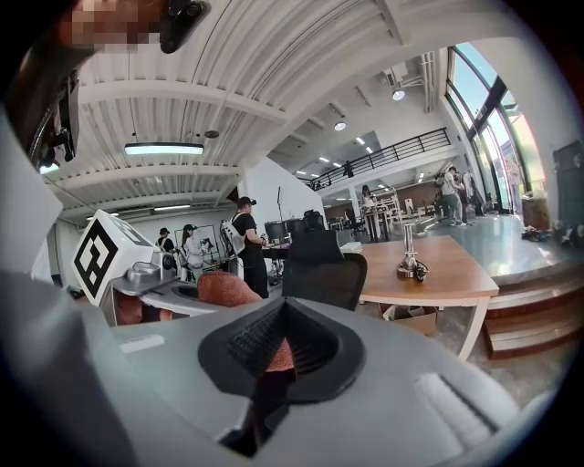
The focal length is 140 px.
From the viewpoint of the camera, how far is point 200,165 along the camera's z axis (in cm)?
287.9

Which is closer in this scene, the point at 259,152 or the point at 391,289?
the point at 391,289

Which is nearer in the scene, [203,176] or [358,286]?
[358,286]

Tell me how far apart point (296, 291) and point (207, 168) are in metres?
3.584

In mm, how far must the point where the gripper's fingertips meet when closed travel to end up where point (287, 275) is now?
764

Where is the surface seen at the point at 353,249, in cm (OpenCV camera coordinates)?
(57.1, 16.7, 113.4)

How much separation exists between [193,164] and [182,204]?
7.751 feet

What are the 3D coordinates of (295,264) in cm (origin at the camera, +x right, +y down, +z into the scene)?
(4.2, 20.6, 82.5)

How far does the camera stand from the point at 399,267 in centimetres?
63.0

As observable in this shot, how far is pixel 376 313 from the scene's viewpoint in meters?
1.301

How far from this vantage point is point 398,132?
13.582ft

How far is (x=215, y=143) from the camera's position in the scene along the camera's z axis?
2348 mm

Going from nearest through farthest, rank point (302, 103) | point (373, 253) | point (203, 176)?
point (373, 253) < point (302, 103) < point (203, 176)

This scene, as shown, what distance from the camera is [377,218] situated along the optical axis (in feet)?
10.784

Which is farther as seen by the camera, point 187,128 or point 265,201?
point 265,201

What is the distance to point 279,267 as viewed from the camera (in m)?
2.983

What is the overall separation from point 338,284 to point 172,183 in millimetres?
4819

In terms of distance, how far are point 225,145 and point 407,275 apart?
340.2cm

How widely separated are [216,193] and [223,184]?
61.1cm

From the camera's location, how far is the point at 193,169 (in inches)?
109.59

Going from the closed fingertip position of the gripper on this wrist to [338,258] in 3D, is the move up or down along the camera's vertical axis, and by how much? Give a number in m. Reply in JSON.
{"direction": "down", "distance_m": 0.090}

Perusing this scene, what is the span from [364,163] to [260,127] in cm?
551.5

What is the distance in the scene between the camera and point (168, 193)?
373.9 centimetres

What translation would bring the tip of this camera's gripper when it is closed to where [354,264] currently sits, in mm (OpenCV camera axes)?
(327, 115, 512)

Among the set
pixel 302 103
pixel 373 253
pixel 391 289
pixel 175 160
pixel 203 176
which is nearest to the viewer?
pixel 391 289

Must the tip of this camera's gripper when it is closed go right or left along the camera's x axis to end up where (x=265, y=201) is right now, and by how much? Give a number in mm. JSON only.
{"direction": "left", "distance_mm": 586}

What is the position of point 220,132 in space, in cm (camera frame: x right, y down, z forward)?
(-125.2, -180.5, 208.3)
